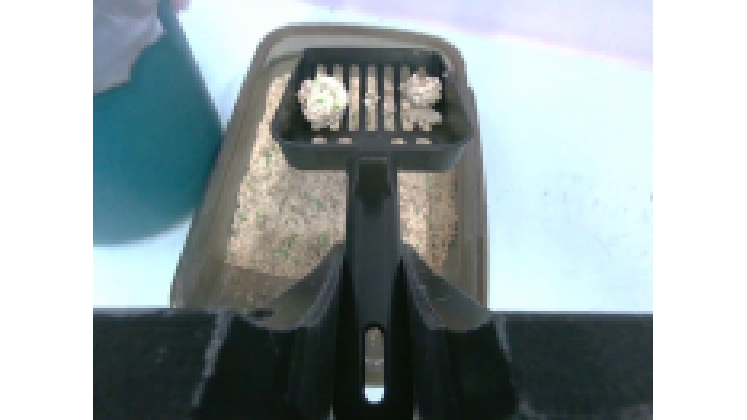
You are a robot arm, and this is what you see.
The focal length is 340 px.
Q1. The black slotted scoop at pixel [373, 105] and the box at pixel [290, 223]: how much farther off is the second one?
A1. by 0.132m

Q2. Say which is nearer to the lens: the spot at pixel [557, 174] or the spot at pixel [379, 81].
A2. Looks like the spot at pixel [379, 81].

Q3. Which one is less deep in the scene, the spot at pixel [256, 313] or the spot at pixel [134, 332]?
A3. the spot at pixel [134, 332]

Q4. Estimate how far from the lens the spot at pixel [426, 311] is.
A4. Estimated at 0.079m.

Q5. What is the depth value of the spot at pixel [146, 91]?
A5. Close to 0.229m.

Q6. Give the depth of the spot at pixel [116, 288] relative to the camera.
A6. Depth: 0.328m.

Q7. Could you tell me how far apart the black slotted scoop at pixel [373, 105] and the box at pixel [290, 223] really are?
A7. approx 0.177m

